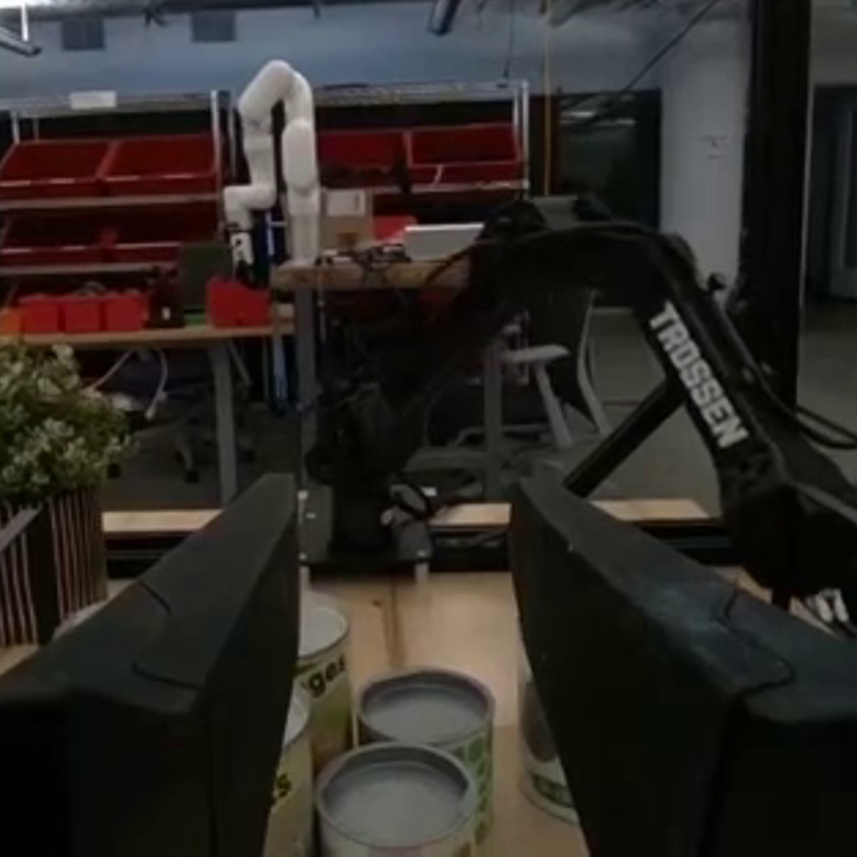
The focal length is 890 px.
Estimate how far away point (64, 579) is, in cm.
71.8
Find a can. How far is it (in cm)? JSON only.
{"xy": [395, 789], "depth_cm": 37.0}
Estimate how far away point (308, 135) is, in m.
2.670
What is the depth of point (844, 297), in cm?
526.9
